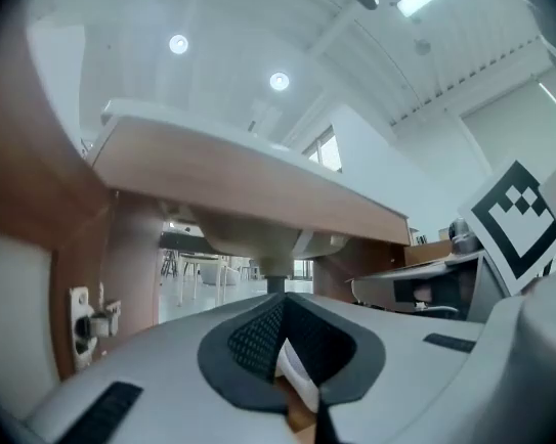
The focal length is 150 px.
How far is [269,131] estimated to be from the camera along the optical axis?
202.42 inches

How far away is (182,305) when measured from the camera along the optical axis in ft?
3.542

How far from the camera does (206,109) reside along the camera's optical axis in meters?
4.458

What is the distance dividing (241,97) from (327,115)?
8.908ft

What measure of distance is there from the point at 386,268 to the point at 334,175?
0.334 metres

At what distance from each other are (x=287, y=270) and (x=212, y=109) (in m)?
6.218

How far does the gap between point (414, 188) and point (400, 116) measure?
4.271 ft

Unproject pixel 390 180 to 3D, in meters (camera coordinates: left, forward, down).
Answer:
(-1.885, 2.196, -0.696)

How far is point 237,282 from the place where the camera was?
2978 mm

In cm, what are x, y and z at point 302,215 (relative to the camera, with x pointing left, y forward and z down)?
(-2.7, 17.0, -0.7)

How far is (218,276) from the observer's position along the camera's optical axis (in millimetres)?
1171

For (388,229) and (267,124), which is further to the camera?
(267,124)

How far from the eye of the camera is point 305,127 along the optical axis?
4.537 metres

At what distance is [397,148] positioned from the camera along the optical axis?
208.7 centimetres

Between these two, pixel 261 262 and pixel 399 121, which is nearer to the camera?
pixel 261 262

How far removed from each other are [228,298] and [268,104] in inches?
206.46

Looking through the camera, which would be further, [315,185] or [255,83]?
[255,83]

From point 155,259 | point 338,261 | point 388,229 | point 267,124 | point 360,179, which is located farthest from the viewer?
point 267,124

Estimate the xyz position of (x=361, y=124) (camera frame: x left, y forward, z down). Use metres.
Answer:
(-1.826, 2.784, -2.145)

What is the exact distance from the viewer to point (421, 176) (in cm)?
174.1

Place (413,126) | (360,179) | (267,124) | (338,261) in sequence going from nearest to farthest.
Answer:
(338,261) < (413,126) < (360,179) < (267,124)

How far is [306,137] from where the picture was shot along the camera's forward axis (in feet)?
15.835

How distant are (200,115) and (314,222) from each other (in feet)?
21.521
